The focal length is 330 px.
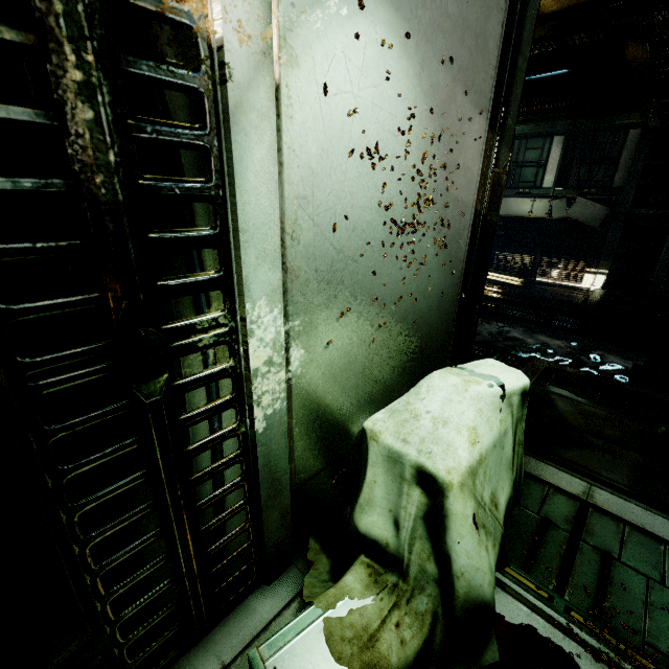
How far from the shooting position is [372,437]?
1.41m

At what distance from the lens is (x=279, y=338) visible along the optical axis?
123cm

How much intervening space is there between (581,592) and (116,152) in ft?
8.28

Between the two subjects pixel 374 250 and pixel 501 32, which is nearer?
pixel 374 250

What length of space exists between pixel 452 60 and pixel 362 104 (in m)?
0.50

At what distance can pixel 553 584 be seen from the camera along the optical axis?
1650 millimetres

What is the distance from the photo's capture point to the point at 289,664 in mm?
1103

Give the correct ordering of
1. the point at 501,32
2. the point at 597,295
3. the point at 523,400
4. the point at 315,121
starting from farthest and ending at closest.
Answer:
the point at 597,295
the point at 501,32
the point at 523,400
the point at 315,121

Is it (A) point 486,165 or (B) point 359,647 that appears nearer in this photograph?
(B) point 359,647

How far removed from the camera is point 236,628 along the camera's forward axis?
4.77 feet

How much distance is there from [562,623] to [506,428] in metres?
0.90

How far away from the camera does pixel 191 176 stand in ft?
2.91

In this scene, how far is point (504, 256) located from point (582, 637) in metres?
12.5

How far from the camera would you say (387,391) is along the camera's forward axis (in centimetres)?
201

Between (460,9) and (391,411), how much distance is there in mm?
1835

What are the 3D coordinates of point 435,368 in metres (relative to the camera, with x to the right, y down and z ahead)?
(0.74, 0.25, 2.45)

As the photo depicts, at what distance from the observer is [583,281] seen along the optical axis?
34.9 feet

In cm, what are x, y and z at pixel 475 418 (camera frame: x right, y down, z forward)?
(57, 34, 136)

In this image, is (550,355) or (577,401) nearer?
(577,401)

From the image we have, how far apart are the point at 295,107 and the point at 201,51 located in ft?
1.00

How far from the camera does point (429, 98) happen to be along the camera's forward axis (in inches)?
60.0

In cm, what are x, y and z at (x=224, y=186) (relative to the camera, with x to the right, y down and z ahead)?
(-32, -42, 96)

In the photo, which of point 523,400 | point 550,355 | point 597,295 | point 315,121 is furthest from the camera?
point 597,295
